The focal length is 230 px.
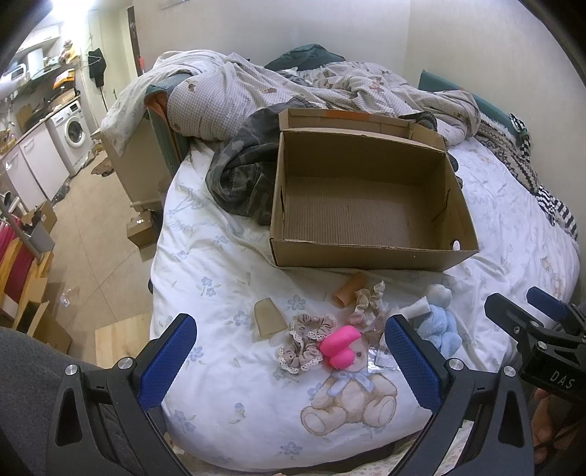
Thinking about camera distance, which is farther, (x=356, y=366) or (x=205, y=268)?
(x=205, y=268)

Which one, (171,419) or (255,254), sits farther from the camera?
(255,254)

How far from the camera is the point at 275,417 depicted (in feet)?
0.639

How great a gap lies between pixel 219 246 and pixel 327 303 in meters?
0.179

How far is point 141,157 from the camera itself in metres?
0.689

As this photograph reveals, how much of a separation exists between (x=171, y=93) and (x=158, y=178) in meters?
0.480

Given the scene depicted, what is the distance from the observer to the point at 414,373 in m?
0.072

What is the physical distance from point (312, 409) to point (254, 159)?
409 millimetres

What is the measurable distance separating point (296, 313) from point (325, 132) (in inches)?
10.20

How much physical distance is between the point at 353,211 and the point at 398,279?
137 millimetres

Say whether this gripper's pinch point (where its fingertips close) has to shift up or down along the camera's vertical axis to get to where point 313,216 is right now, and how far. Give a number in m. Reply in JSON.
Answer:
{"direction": "up", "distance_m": 0.087}

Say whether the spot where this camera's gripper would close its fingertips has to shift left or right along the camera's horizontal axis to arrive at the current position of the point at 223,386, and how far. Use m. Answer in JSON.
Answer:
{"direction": "left", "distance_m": 0.077}

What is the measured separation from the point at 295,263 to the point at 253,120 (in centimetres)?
34.4

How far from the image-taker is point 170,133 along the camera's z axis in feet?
1.578

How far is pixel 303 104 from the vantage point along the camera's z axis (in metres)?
0.465

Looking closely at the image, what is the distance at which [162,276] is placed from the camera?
30.5 centimetres

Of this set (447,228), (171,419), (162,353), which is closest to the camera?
(162,353)

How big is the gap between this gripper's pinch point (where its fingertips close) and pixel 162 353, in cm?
7.7

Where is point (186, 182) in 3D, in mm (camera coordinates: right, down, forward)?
(-233, -150, 452)

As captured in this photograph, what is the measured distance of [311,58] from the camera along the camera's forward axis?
3.560 ft

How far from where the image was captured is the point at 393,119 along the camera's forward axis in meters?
0.420

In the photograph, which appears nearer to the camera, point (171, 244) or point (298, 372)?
point (298, 372)

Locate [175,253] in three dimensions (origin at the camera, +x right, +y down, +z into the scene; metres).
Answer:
(-0.186, 0.008, 0.332)

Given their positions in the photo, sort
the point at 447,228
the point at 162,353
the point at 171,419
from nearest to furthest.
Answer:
the point at 162,353
the point at 171,419
the point at 447,228

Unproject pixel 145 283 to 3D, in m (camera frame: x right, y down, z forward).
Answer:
(-0.630, 0.150, 0.829)

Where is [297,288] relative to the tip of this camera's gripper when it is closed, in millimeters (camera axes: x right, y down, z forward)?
(9, 18, 164)

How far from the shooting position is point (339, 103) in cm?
56.1
